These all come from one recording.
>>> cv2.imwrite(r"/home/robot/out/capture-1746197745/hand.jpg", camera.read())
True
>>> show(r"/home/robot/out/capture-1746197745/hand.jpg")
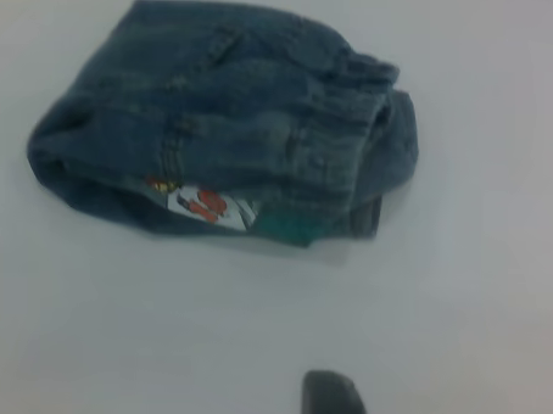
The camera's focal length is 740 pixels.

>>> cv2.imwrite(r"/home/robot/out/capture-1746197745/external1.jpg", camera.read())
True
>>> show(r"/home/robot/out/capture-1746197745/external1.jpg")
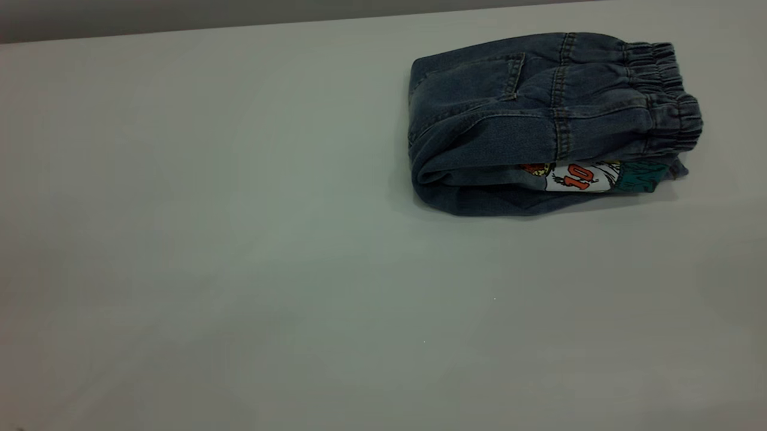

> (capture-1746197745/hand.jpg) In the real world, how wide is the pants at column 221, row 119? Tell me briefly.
Width-wise, the pants at column 221, row 119 comes in at 10.5 inches.
